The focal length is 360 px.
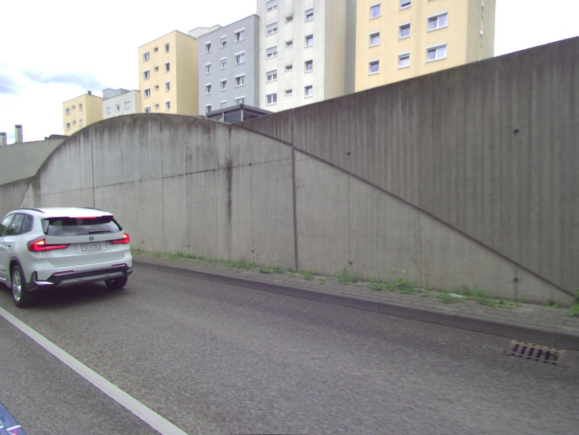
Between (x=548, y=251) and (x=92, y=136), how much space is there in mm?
14588

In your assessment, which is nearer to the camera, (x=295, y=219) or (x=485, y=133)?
(x=485, y=133)

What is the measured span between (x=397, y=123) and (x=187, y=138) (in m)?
5.90

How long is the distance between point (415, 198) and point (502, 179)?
1.17 metres

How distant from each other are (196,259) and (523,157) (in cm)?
654

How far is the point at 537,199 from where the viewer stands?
488 centimetres

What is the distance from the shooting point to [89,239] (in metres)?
5.45

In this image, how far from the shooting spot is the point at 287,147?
7456 millimetres

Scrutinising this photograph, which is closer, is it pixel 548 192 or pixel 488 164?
pixel 548 192

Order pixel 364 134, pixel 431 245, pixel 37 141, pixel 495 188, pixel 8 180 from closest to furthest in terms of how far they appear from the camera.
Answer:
pixel 495 188 < pixel 431 245 < pixel 364 134 < pixel 8 180 < pixel 37 141

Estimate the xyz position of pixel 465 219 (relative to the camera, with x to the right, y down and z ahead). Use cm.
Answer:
(257, 3, 544)

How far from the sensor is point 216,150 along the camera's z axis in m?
8.96

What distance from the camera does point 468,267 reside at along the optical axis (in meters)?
5.41

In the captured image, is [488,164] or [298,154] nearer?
[488,164]

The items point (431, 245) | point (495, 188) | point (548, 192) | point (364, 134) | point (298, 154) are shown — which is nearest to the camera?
point (548, 192)

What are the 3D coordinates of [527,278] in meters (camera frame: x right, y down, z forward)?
(3.15, 0.79, 4.99)

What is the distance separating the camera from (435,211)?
5.72m

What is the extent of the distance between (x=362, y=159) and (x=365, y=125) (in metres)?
0.58

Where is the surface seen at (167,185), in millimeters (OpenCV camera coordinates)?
(-3619, -928, 10476)

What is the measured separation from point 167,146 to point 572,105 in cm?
912

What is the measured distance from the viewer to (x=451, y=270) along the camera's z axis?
5560 mm

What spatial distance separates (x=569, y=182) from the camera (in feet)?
15.4

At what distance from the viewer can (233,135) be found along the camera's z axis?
8.63 m
